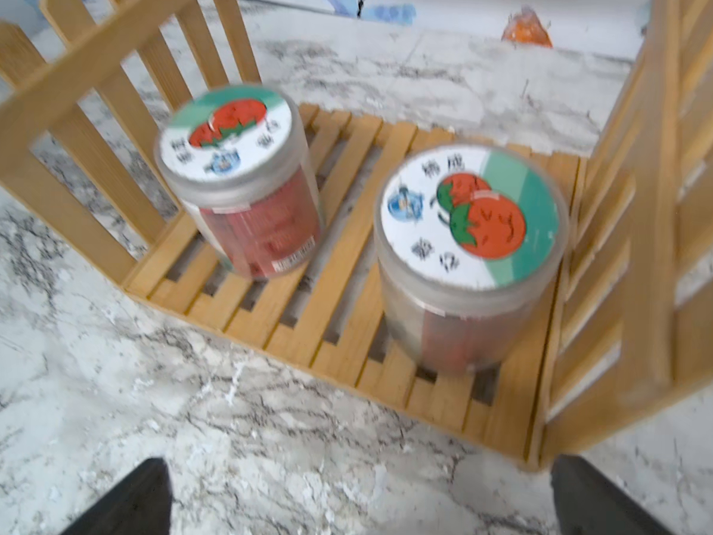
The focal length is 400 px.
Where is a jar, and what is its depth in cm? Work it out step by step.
Pixel: (231, 152)
Edges: (187, 212), (307, 152)
Size in the image = √((307 - 187)² + (212 - 152)²) = 134 px
True size ≈ 7.4 cm
Distance from the camera = focal length × true size / size in the image = 400 × 7.4 / 134 = 22.1 cm
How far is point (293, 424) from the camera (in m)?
0.242
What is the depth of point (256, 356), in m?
0.268
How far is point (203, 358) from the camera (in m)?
0.271
